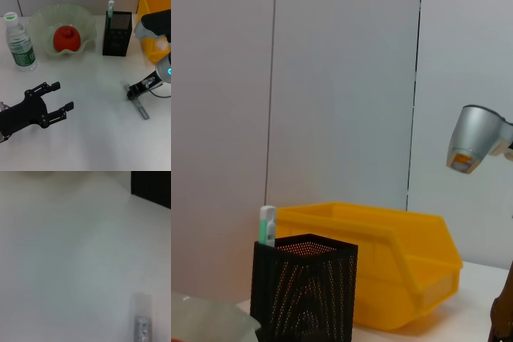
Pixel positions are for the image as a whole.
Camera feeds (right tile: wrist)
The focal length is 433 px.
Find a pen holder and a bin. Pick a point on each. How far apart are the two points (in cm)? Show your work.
Pen holder: at (302, 292), depth ≈ 37.7 cm
Bin: at (384, 271), depth ≈ 47.6 cm
Difference in the image plane ≈ 6.9 cm
Depth difference = 47.6 - 37.7 = 9.9 cm
Straight-line distance = √(difference in the image plane² + depth difference²) = √(6.9² + 9.9²) = 12.1 cm
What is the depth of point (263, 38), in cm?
55.4
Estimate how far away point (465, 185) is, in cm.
86.6
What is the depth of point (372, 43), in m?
0.761
